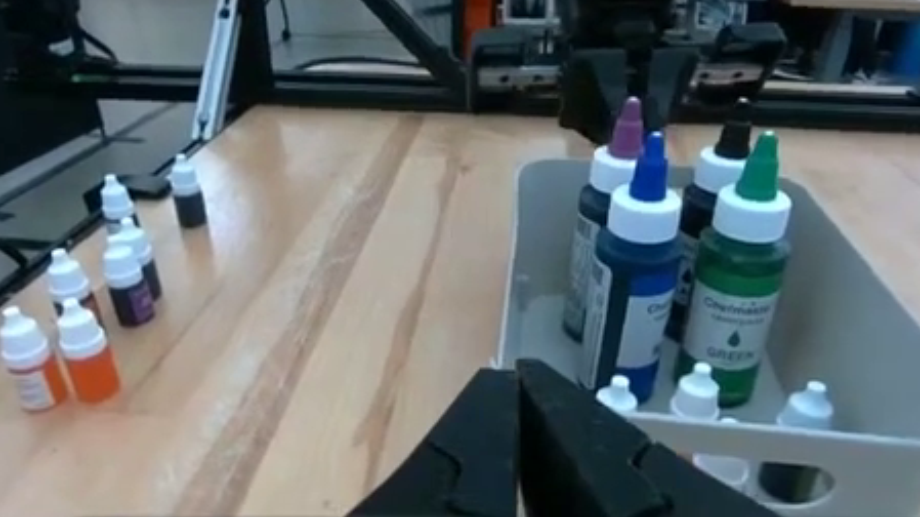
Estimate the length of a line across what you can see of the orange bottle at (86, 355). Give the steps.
Actual size ≈ 4.6 cm
Endpoints: (69, 301), (101, 398)
Size in the image = √((101 - 69)² + (398 - 301)²) = 102 px
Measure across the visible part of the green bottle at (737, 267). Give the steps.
Actual size ≈ 3.2 cm
Endpoints: (697, 257), (780, 278)
Size in the image = √((780 - 697)² + (278 - 257)²) = 86 px
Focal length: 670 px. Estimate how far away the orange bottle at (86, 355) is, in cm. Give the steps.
Distance from the camera = focal length · actual size / size in the image = 670 · 4.6 / 102 = 30.2 cm
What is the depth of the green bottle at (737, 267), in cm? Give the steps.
Distance from the camera = focal length · actual size / size in the image = 670 · 3.2 / 86 = 24.9 cm
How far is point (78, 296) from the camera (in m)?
0.332
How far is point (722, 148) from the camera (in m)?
0.290
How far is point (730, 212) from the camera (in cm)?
25.4
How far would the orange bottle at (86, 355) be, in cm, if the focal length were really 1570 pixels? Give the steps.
Distance from the camera = focal length · actual size / size in the image = 1570 · 4.6 / 102 = 70.8 cm
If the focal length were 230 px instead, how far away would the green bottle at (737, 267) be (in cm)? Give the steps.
Distance from the camera = focal length · actual size / size in the image = 230 · 3.2 / 86 = 8.6 cm
